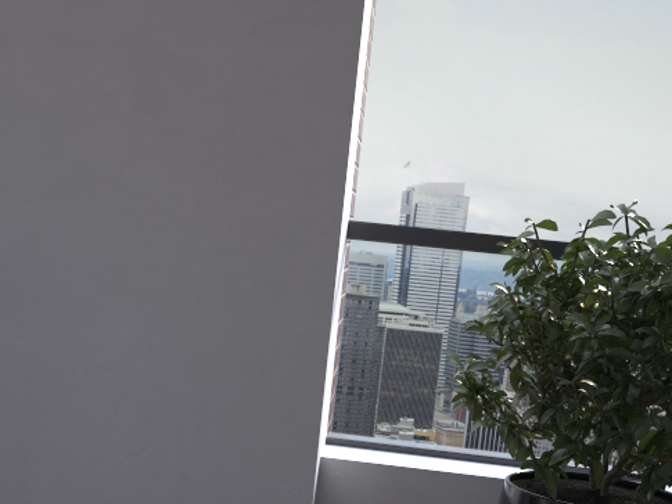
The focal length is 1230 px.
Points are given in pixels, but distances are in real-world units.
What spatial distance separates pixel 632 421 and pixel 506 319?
352 mm

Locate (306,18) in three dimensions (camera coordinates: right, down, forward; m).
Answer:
(-0.07, -0.55, 2.93)

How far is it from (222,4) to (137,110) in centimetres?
32

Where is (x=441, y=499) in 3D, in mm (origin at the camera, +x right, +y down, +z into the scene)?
(264, 622, 3083)

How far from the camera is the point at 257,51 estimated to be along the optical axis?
2938mm

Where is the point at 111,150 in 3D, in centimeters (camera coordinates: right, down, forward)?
(-54, -25, 296)

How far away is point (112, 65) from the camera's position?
2.96 meters

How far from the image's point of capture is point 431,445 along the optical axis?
3.28m

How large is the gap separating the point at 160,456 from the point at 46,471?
0.29 m

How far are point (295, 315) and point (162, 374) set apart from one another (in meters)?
0.36

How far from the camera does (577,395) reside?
2.57m

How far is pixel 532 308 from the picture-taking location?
268 cm

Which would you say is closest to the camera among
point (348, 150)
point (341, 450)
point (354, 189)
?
point (348, 150)

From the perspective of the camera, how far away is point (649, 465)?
2.61 meters

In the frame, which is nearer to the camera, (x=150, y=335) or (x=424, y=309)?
(x=150, y=335)

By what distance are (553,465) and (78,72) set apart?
1446mm

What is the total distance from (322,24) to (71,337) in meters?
0.97

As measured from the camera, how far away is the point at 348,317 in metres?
3.28

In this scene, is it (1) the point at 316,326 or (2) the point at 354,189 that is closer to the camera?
(1) the point at 316,326

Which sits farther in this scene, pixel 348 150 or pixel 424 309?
pixel 424 309

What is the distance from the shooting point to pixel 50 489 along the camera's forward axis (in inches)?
118

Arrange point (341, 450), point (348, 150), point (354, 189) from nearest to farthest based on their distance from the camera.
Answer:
point (348, 150) < point (341, 450) < point (354, 189)

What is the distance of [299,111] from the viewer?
2.93 meters
